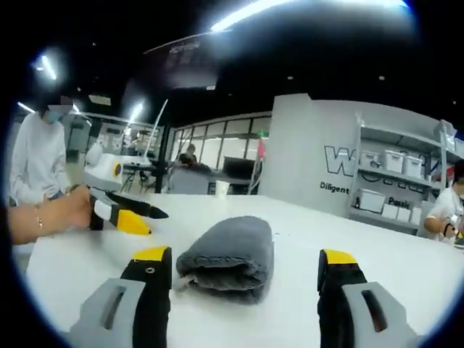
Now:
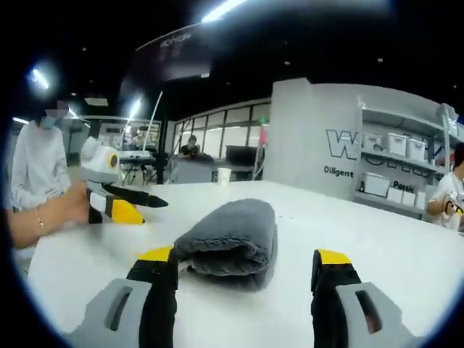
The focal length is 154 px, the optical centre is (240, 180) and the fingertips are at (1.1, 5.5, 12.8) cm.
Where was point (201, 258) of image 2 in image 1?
[204, 273]
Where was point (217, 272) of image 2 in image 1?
[219, 287]
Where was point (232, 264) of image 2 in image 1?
[232, 280]
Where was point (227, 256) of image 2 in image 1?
[228, 272]
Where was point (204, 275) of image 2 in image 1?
[206, 288]
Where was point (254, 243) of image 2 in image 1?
[254, 261]
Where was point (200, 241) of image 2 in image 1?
[204, 258]
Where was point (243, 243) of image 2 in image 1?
[245, 262]
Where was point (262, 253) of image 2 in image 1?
[262, 271]
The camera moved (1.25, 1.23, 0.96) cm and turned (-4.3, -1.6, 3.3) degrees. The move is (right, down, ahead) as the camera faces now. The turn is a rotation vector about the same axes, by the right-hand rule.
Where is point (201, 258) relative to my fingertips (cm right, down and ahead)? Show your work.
Same point in image 1: (204, 273)
Lens distortion: too large to triangulate
Depth ≈ 15.7 cm
Right of the camera ≈ -4.4 cm
Down from the camera ≈ 9.0 cm
From the fingertips = (right, down, depth) − fingertips = (-4.4, 9.0, 15.7) − (1.1, 5.5, 12.8) = (-5.5, 3.5, 2.9) cm
Would closing now pinch that exact spot? no
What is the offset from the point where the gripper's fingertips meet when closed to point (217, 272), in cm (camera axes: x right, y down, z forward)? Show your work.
Same point in image 1: (219, 287)
Lens distortion: large, but it has little effect on this depth
With the camera's turn undone = (219, 287) rotated by (4.3, 1.6, -3.3) degrees = (230, 271)
Shift in x = 230 − 217 = 13 px
Pixels from centre = 230 − 240 = -10 px
Depth = (focal length × move right − pixels from centre × move ahead) / shift = (154 × 1.25 − (-10) × 0.96) / 13 = (192.5 − (-9.6)) / 13 = 202.1 / 13 = 15.5 cm
Right of the camera ≈ -2.6 cm
Down from the camera ≈ 10.8 cm
From the fingertips = (right, down, depth) − fingertips = (-2.6, 10.8, 15.5) − (1.1, 5.5, 12.8) = (-3.7, 5.3, 2.7) cm
Would closing now pinch that exact spot? no
